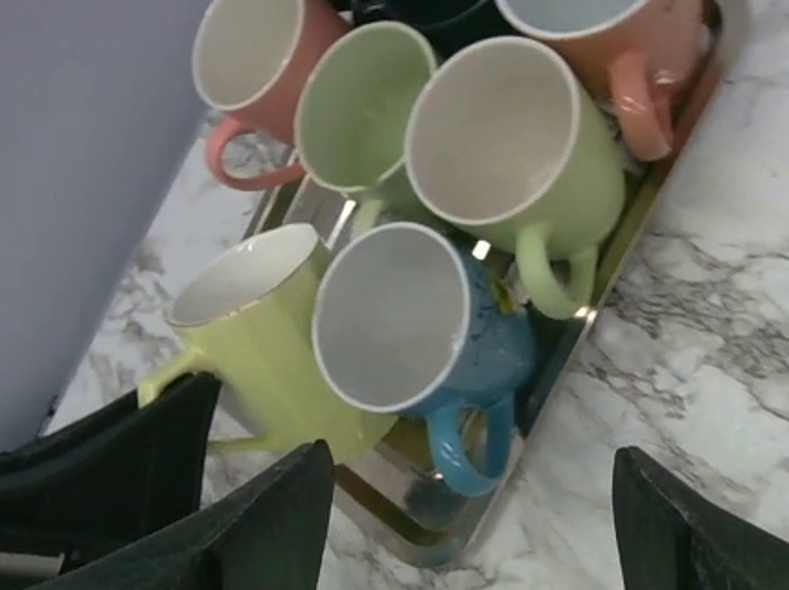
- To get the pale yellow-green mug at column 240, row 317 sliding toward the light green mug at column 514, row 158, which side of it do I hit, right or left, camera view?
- Left.
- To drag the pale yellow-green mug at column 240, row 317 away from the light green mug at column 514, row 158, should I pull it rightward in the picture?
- No.
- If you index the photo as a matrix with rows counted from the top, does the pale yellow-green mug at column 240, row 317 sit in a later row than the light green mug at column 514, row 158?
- Yes.
